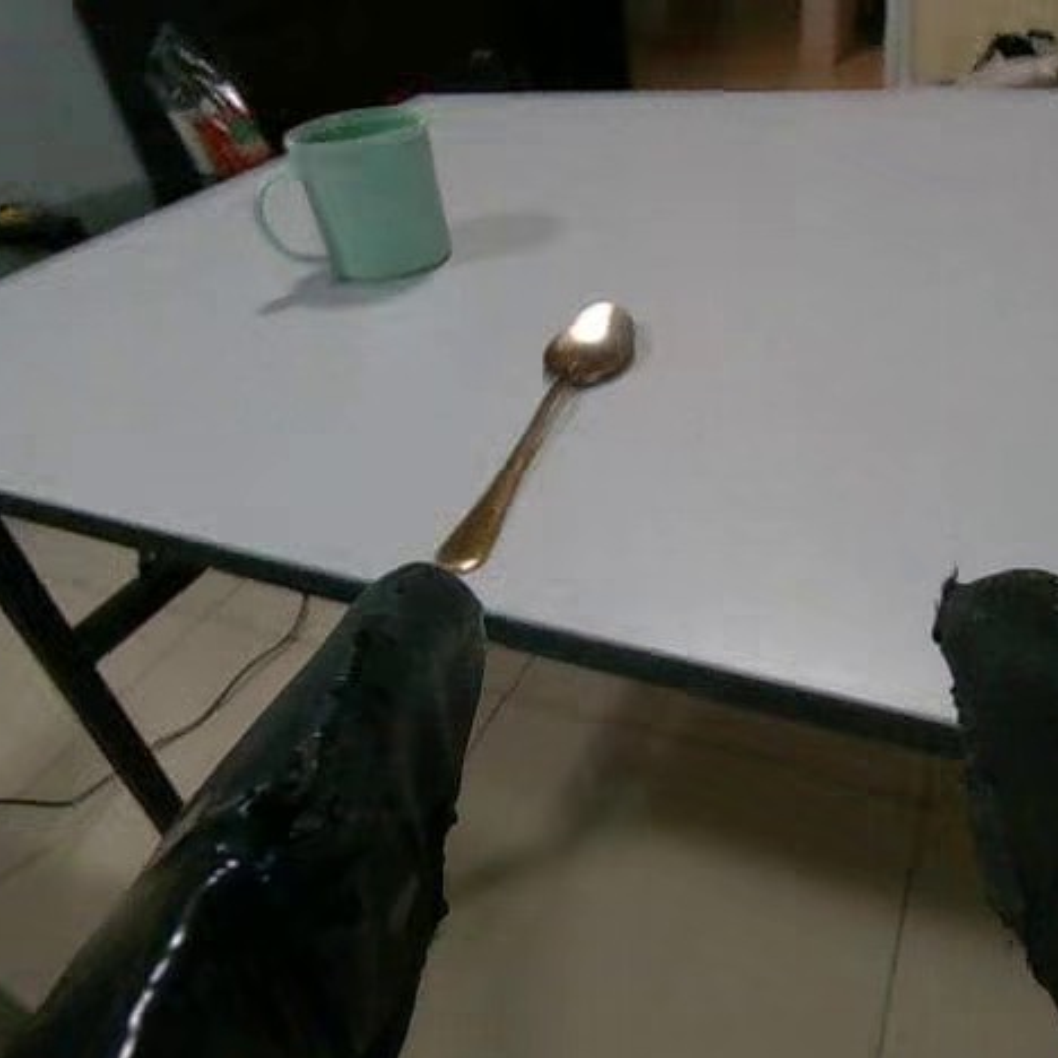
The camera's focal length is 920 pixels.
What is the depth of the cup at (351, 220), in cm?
55.0
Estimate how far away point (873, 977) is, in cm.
83.3
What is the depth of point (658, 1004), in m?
0.835
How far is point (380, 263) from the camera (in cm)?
53.5
